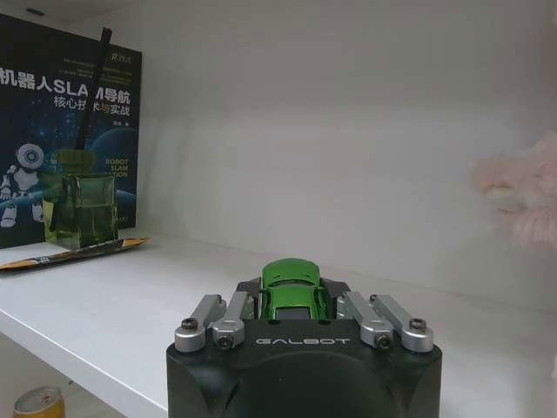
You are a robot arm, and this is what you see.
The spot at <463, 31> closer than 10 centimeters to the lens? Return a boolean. false
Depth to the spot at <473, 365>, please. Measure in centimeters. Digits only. 20
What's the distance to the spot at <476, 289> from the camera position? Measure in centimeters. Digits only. 29
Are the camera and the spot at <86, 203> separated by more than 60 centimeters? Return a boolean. false
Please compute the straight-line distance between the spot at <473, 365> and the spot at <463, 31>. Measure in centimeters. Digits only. 25
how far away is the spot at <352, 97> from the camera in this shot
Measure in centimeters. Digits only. 33
